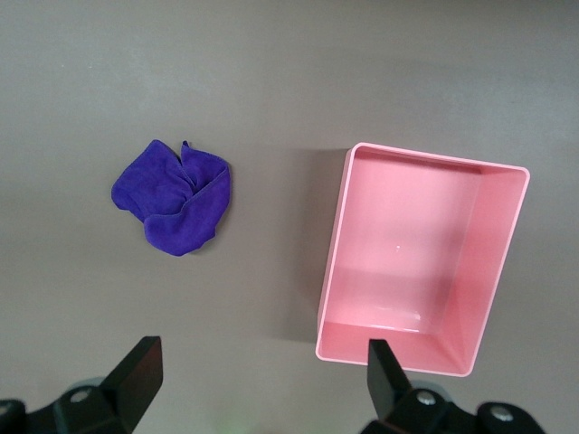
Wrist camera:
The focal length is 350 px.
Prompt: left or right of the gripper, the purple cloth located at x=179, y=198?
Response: From what I can see, left.

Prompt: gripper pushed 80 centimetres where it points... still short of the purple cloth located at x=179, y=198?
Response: no

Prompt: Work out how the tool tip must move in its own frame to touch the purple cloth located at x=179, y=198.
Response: Go 16.0 centimetres to the left, 4.6 centimetres up and 38.9 centimetres forward.

